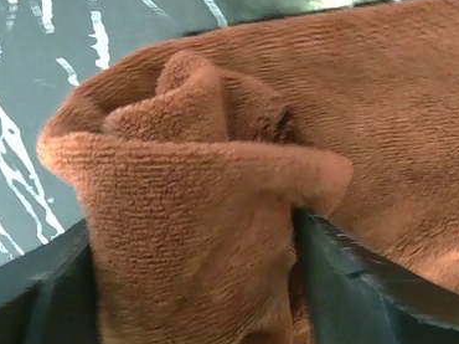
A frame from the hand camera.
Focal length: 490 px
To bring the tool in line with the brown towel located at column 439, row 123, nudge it right.
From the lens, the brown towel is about 12.3 centimetres away.
